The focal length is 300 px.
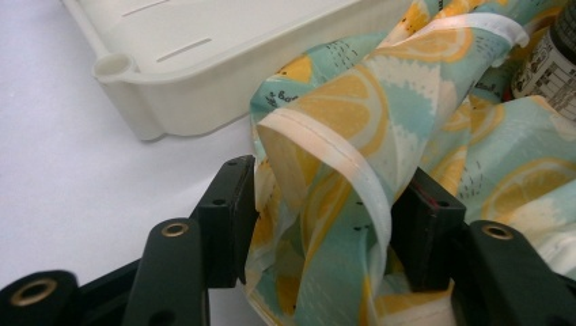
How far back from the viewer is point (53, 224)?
0.389ft

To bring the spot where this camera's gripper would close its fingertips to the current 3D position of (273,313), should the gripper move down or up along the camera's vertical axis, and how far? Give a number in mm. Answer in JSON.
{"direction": "down", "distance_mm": 33}

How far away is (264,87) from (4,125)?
14.0cm

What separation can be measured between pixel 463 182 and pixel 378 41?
7.7 centimetres

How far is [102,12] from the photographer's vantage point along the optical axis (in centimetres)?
20.8

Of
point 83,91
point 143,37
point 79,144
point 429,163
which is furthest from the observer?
point 143,37

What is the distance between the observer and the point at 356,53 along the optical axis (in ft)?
0.443

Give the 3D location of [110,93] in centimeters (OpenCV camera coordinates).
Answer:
(-7.0, -2.8, 11.6)

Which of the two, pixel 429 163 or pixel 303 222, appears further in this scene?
pixel 429 163

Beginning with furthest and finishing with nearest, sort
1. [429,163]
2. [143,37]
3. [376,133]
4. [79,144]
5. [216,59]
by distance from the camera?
[143,37] → [79,144] → [216,59] → [429,163] → [376,133]

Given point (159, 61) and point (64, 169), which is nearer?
point (64, 169)

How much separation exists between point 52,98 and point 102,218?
0.091 meters

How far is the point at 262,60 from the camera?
12.9 cm

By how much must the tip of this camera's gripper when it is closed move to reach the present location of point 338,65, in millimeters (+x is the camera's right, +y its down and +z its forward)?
(13, -51, 17)

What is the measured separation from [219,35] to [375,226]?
0.174m

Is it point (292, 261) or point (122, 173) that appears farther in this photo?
point (122, 173)

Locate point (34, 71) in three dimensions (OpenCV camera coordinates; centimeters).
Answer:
(-15.3, -5.6, 17.6)

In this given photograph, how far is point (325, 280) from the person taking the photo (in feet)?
0.201

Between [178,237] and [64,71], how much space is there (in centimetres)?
17.4

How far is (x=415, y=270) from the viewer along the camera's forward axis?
70 mm

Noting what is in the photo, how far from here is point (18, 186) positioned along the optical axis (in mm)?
130

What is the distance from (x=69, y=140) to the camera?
0.144 metres

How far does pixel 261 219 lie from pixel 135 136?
9.3 cm

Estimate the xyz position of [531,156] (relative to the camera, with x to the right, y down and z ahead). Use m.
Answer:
(0.090, -0.002, 0.108)

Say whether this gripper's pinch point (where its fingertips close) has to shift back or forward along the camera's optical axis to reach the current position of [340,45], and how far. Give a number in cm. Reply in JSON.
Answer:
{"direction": "forward", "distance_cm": 2.3}

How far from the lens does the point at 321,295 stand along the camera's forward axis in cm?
6.2

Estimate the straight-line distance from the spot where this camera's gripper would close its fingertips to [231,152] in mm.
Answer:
45
